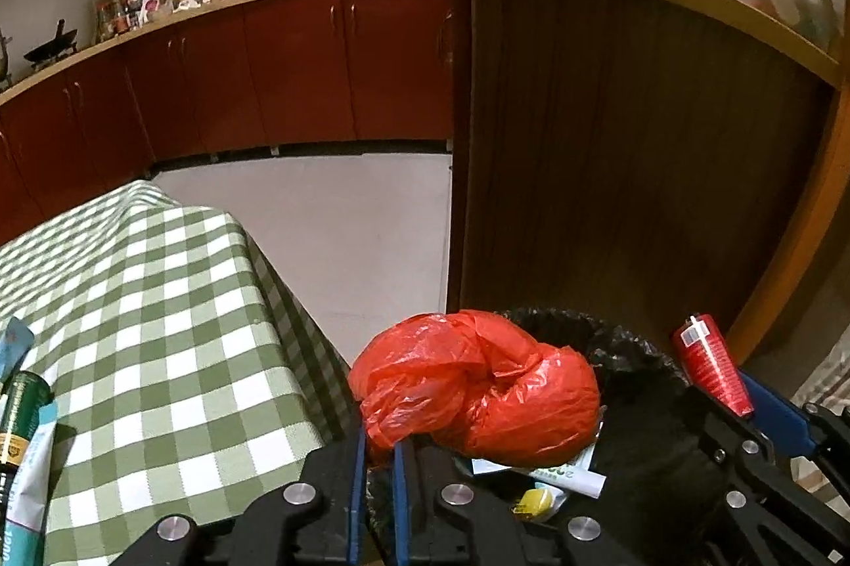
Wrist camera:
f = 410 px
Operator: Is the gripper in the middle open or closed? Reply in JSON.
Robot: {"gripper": "closed"}
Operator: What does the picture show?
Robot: A robot gripper holds a red plastic bag by a bin lined with black plastic, next to a table with a checked cloth.
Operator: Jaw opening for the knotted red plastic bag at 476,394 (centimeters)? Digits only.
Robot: 4.5
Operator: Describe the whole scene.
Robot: A table with a green and white checked cloth stands on the left, with tubes and a dark green container at its edge. Beside it, black gripper arms reach over a black-lined bin, with a red plastic bag at one and a red can at another. Behind are dark red cabinets, a pale floor and a dark wooden panel.
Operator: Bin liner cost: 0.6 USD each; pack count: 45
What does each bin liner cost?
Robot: Each bin liner costs 0.6 USD.
